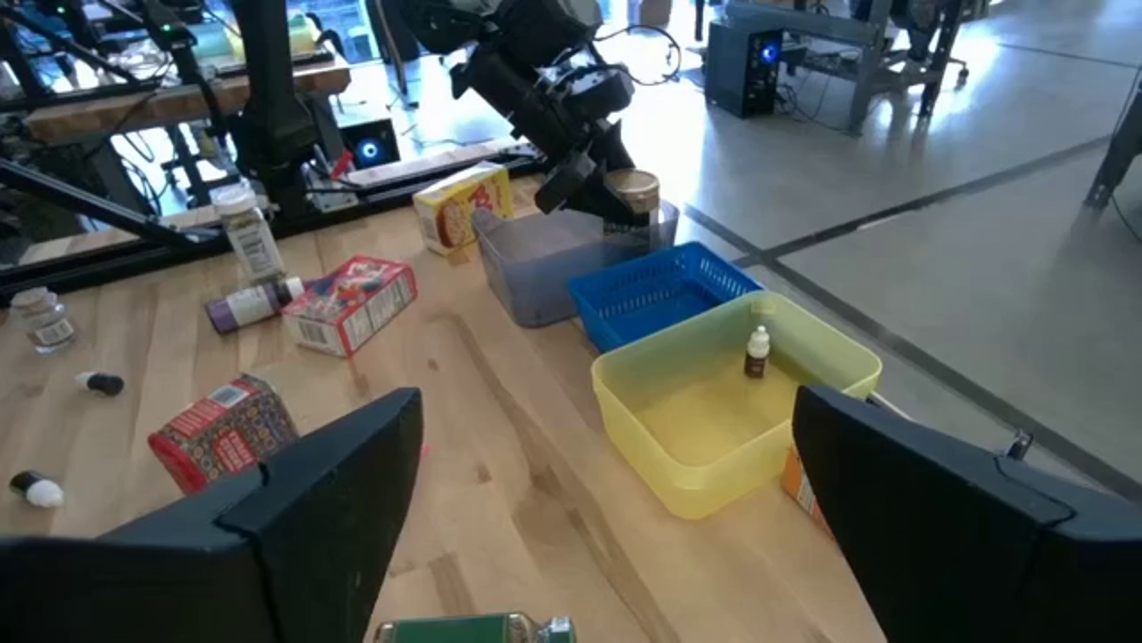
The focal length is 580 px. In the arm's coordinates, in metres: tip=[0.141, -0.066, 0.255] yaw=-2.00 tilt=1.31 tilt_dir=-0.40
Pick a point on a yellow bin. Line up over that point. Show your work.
Yellow bin: pixel (696, 418)
Going straight down, the gripper lands: below the picture
Error right in the picture ≈ 0.066 m
Error up in the picture ≈ 0.259 m
Picture right, in the arm's axes = (cos(yaw), sin(yaw)) = (cos(-2.00), sin(-2.00)) = (-0.416, -0.909)
Picture up, in the arm's axes = (-sin(yaw), cos(yaw)) = (0.909, -0.416)
Move = error right * picture right + error up * picture up = 0.066 * (-0.416, -0.909) + 0.259 * (0.909, -0.416) = (0.208, -0.168) m
Goal = tip + move = (0.141, -0.066) + (0.208, -0.168) = (0.349, -0.234) m
Length of the move = sqrt(0.208^2 + (-0.168)^2) = 0.267 m
Lined up before the move (within 0.02 m)? 0.267 >= 0.02, so no
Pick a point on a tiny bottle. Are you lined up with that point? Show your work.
Tiny bottle: pixel (759, 340)
Going straight down, the gripper lands: below the picture
Error right in the picture ≈ 0.125 m
Error up in the picture ≈ 0.307 m
Picture right, in the arm's axes = (cos(yaw), sin(yaw)) = (cos(-2.00), sin(-2.00)) = (-0.416, -0.909)
Picture up, in the arm's axes = (-sin(yaw), cos(yaw)) = (0.909, -0.416)
Move = error right * picture right + error up * picture up = 0.125 * (-0.416, -0.909) + 0.307 * (0.909, -0.416) = (0.227, -0.241) m
Goal = tip + move = (0.141, -0.066) + (0.227, -0.241) = (0.368, -0.307) m
Length of the move = sqrt(0.227^2 + (-0.241)^2) = 0.331 m
Lined up (within 0.02 m)? 0.331 >= 0.02, so no
